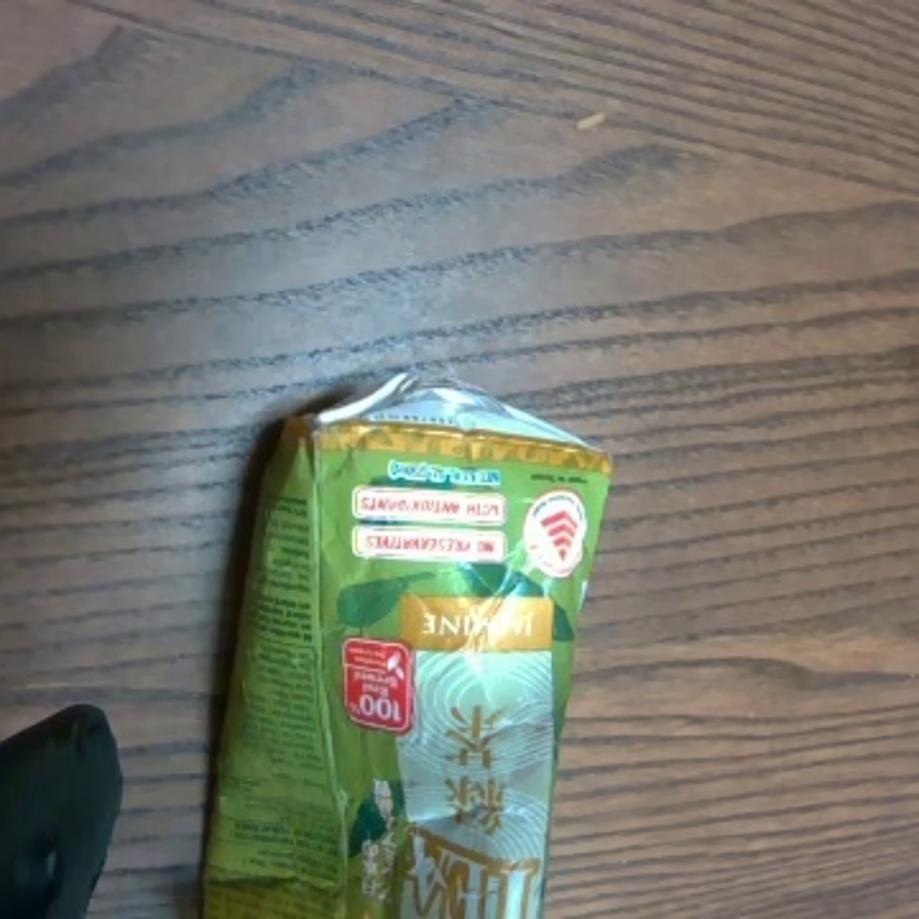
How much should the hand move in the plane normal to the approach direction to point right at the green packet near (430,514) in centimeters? Left: 1.7 cm; up: 0.7 cm.
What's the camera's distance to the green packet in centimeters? About 13.1 cm.
